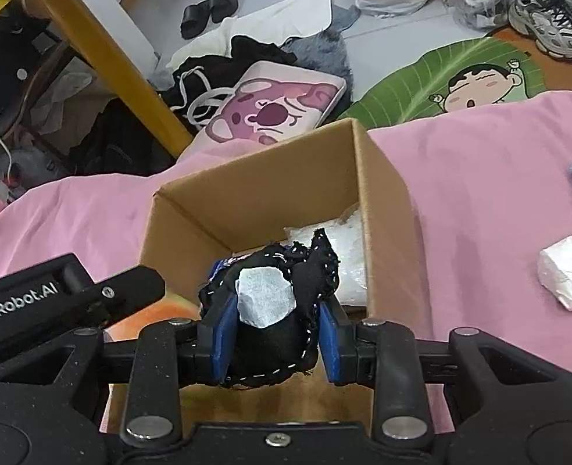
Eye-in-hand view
whether the spot at (379, 63) is farther from the viewer than the spot at (63, 375)
Answer: Yes
distance camera the spot at (83, 135)
Tell me briefly.
Answer: Its depth is about 130.3 cm.
Distance from camera to the spot at (168, 358): does it exceed 10 cm?
Answer: No
Give the 3D distance separating the spot at (382, 449) and the spot at (379, 63). Tell me briefly.
Answer: 116.6 cm or so.
